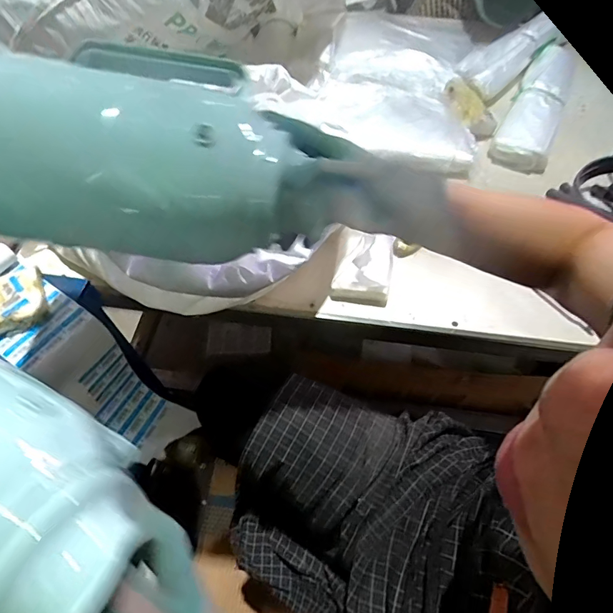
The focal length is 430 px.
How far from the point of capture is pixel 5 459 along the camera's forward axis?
0.25 meters

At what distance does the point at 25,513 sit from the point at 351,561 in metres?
0.41

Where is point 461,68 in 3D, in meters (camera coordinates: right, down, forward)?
(0.345, -0.529, 0.950)

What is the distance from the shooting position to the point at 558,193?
70.8 cm

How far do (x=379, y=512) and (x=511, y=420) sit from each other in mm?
651

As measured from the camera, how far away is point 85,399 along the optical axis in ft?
1.97

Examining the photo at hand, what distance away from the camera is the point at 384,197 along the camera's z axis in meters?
0.38

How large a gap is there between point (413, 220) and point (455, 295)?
30.1 cm

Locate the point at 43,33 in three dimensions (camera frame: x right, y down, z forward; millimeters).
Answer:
(-497, -516, 810)

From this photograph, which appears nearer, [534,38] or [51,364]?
[51,364]

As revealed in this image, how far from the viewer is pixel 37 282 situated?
59.4cm

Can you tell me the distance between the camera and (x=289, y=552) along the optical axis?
25.97 inches

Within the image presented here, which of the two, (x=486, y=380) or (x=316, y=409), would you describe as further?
(x=486, y=380)

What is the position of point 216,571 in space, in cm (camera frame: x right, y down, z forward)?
(-18.0, 53.2, 85.8)

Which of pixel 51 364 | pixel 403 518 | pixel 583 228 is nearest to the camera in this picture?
pixel 583 228

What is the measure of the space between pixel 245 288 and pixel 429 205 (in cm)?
24.3

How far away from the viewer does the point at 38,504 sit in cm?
23.9

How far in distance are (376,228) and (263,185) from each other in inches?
4.90

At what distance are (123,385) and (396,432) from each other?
423mm

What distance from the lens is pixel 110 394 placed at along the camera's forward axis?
654mm

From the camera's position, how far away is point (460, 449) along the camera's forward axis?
56.3cm

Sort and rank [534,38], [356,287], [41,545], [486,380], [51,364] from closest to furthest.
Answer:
[41,545] → [51,364] → [356,287] → [486,380] → [534,38]

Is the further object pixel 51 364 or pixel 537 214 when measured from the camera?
pixel 51 364
